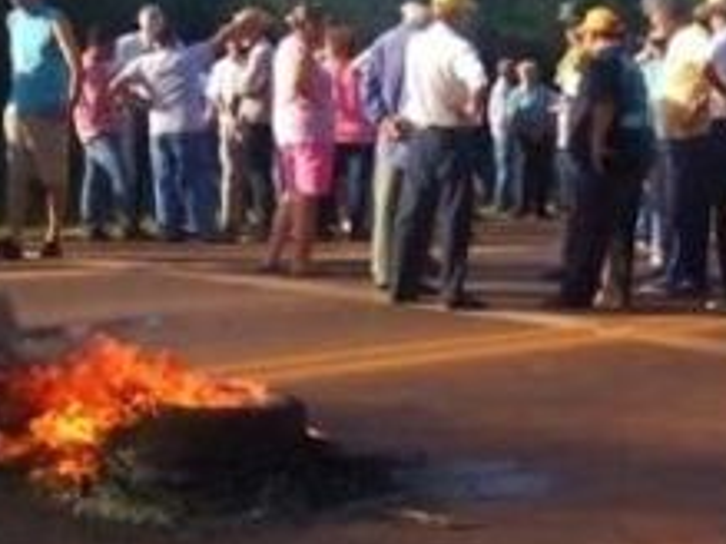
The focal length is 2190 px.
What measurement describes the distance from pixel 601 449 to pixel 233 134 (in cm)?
868

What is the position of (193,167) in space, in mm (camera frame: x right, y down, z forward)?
(-1278, -796, 16872)

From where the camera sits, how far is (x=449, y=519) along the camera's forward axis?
711cm

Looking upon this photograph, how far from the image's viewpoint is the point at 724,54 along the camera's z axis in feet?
40.8

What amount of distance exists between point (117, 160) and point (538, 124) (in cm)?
595

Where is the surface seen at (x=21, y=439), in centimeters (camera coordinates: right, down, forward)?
(-110, 54, 725)

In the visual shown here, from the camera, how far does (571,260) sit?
1251 centimetres

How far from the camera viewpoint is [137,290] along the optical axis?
12.9 m

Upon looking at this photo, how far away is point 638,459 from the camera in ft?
26.8

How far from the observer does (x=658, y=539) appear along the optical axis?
22.7 ft

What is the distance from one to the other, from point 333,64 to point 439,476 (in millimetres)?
7492

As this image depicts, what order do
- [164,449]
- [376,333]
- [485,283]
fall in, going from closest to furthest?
1. [164,449]
2. [376,333]
3. [485,283]

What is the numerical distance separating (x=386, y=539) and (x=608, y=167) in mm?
5709

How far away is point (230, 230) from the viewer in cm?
1682

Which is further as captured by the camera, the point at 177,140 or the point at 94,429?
the point at 177,140

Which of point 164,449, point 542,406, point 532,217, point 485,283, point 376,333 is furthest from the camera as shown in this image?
point 532,217

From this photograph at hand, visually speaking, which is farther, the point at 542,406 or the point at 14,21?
the point at 14,21

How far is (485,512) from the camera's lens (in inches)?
285

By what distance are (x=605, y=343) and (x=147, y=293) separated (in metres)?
2.94

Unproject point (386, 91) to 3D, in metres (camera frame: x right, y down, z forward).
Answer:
(0.15, -1.14, 13.82)

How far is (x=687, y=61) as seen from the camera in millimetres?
12541

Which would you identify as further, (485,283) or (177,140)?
(177,140)

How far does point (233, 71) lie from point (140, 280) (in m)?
3.57
